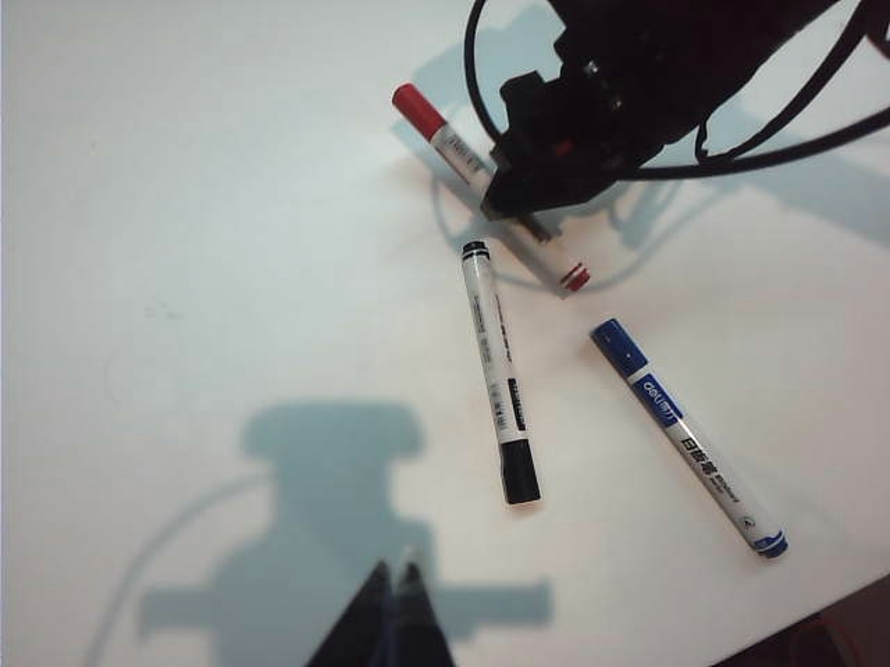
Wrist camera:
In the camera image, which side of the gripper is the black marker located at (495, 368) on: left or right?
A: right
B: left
A

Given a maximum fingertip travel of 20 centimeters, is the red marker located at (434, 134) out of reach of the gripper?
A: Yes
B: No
A

